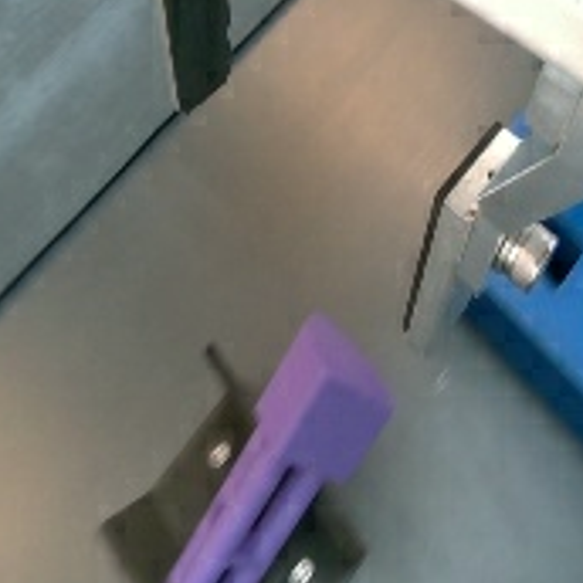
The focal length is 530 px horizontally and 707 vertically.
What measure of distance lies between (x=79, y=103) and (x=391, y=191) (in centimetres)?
24.5

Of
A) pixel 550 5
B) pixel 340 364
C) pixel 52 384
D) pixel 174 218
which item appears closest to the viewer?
pixel 550 5

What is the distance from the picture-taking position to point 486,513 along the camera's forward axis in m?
0.332

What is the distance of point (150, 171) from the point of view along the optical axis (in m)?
0.427

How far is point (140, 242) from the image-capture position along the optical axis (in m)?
0.409

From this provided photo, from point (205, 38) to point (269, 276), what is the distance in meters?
0.244

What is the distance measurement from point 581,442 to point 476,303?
0.301 ft

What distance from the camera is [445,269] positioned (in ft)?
0.419

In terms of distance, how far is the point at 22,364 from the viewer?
388 mm

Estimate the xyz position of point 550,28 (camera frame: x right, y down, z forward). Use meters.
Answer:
(0.038, -0.029, 0.079)

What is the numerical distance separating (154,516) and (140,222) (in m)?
0.172

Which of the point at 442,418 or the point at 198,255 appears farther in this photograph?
the point at 198,255

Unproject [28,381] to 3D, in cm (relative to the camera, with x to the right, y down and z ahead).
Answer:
(-19.4, 5.0, 38.4)

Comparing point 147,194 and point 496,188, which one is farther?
point 147,194

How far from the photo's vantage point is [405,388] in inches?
14.14

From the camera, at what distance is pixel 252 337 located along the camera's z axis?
0.379 metres

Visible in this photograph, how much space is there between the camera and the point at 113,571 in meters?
0.341
